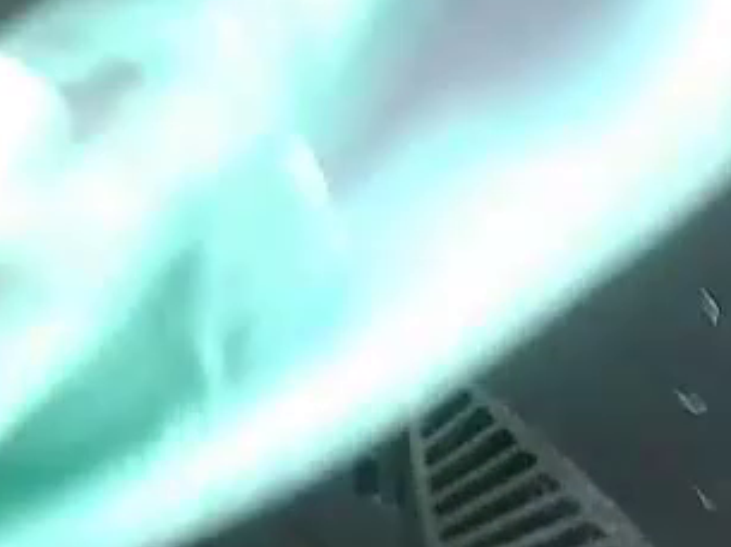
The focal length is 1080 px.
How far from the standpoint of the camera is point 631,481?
303mm

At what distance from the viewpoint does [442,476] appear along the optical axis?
10.7 cm

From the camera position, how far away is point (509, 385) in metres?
0.299

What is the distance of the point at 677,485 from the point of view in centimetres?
30.7

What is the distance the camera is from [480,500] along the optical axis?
4.03 inches

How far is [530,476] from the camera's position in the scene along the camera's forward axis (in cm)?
10.5

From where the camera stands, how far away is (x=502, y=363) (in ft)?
0.987

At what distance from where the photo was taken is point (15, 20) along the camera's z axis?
0.930 ft
